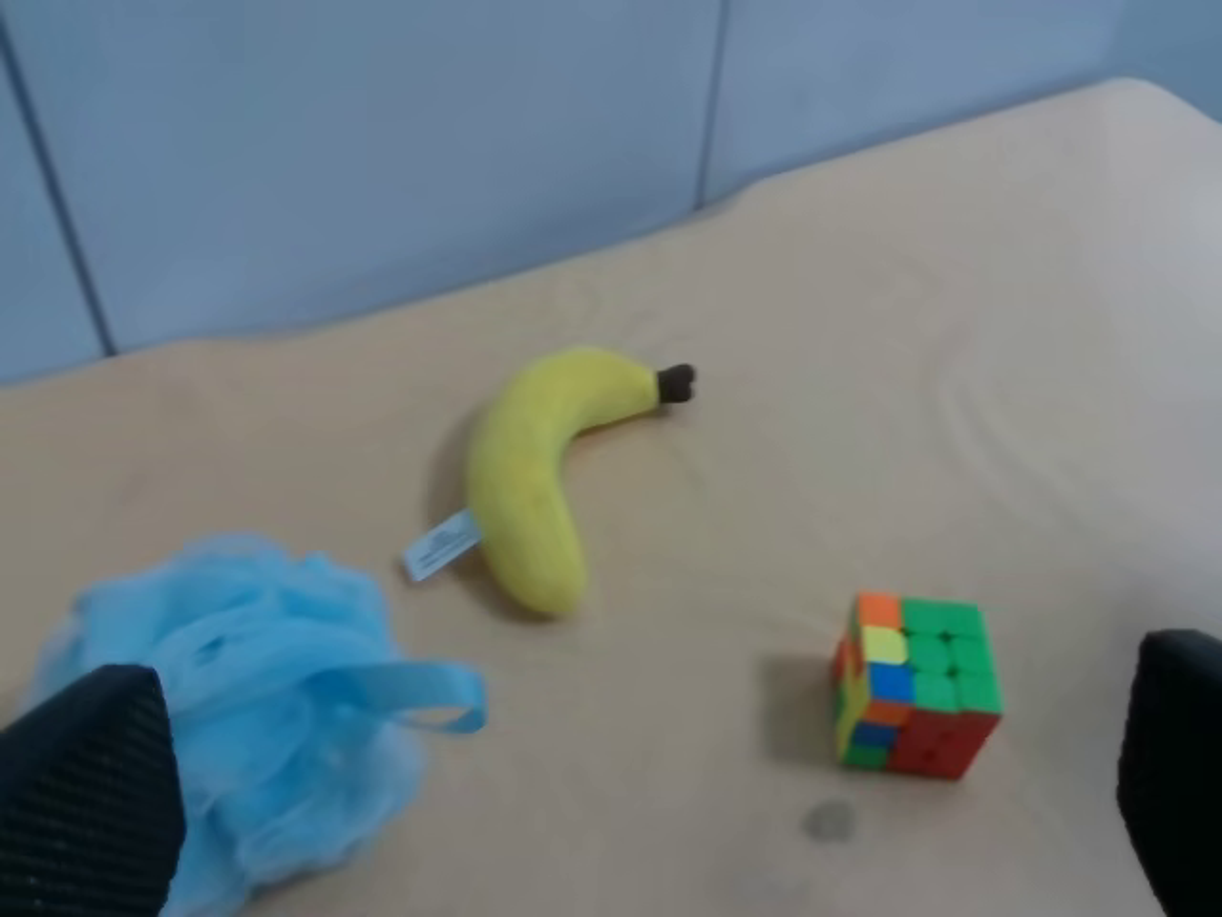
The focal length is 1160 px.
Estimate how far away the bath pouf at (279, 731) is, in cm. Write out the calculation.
Physical size ≈ 12.5 cm
Edges: (169, 562), (354, 847)
Size in the image = √((354 − 169)² + (847 − 562)²) = 340 px
Depth = focal length × physical size / size in the image = 1160 × 12.5 / 340 = 42.6 cm
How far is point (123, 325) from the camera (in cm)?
64.2
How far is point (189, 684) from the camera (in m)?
0.397
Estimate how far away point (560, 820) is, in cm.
48.8
